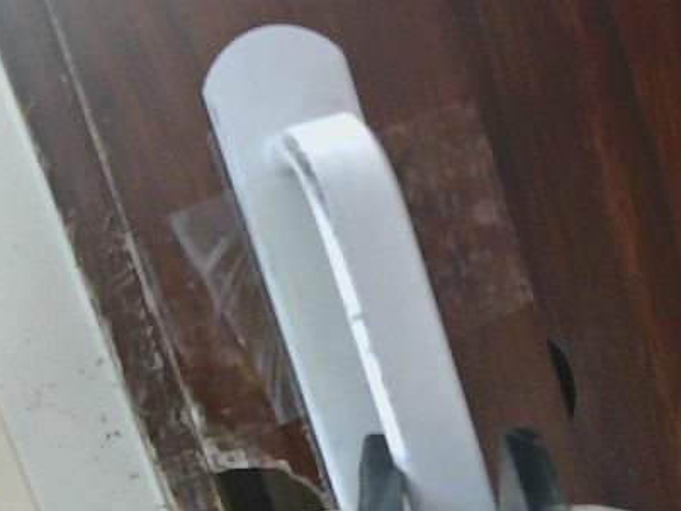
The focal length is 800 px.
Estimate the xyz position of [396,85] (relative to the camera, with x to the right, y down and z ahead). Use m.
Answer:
(0.013, -0.041, 0.190)

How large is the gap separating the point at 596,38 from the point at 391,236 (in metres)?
0.119

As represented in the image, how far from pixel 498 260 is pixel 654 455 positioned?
0.085 m

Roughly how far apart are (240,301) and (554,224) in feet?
0.293

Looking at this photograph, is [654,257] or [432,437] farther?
[654,257]

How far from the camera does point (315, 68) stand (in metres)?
0.162

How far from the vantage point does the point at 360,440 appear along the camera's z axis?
160 mm

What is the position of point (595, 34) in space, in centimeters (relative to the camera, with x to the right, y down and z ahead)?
(7.1, -6.1, 21.7)

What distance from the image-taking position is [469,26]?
21.1 cm

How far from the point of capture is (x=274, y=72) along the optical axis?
0.160 meters

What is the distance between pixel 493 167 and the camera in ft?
0.680

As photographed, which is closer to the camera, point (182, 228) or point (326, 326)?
point (326, 326)

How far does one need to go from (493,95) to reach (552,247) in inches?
1.75

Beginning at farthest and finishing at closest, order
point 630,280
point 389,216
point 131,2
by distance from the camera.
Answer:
point 630,280
point 131,2
point 389,216

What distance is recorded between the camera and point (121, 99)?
0.192m

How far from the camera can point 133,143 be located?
0.632ft

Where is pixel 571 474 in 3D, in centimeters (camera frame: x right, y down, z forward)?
(6.4, 6.1, 21.7)

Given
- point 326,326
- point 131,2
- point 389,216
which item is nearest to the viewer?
point 389,216

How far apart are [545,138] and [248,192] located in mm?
96

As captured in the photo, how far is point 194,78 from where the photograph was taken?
0.195m

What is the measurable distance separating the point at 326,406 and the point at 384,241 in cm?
4.3

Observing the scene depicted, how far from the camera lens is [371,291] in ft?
0.437

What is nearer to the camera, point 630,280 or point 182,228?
point 182,228
